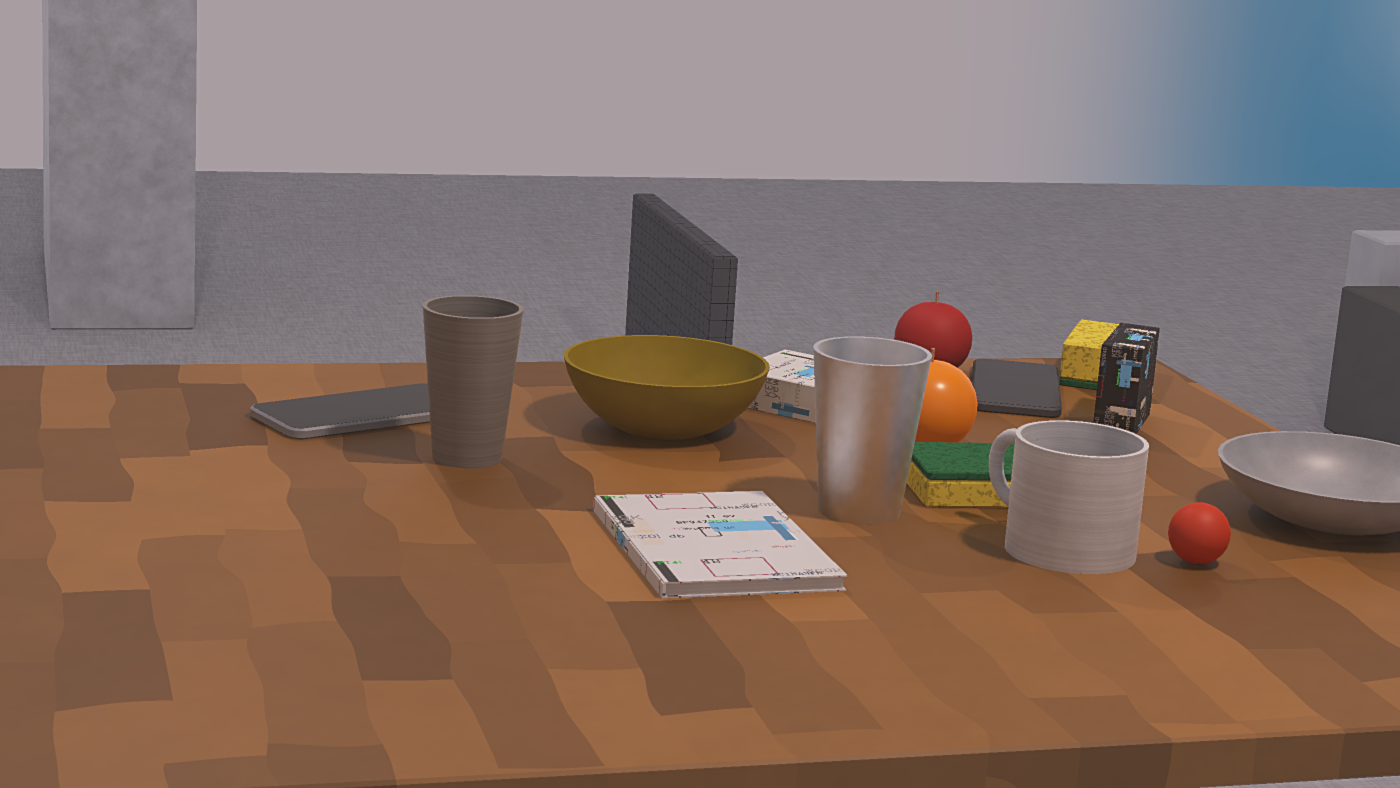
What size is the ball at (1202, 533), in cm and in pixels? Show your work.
True span ≈ 3.9 cm
Endpoints: (1168, 533), (1230, 533)
Span in the image = 1230 - 1168 = 62 px
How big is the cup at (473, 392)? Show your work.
True span ≈ 12.2 cm
Endpoints: (473, 296), (473, 467)
Span in the image = 467 - 296 = 171 px
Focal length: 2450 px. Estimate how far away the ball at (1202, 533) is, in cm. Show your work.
Distance from the camera = focal length · true span / span in the image = 2450 · 3.9 / 62 = 154.1 cm
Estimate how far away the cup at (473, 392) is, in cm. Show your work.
Distance from the camera = focal length · true span / span in the image = 2450 · 12.2 / 171 = 174.8 cm
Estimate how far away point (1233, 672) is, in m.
1.401
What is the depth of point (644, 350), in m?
1.879
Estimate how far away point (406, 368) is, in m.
1.942
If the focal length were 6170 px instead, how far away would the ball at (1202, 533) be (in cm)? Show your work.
Distance from the camera = focal length · true span / span in the image = 6170 · 3.9 / 62 = 388.1 cm
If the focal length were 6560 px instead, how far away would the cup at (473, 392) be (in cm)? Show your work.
Distance from the camera = focal length · true span / span in the image = 6560 · 12.2 / 171 = 468.0 cm
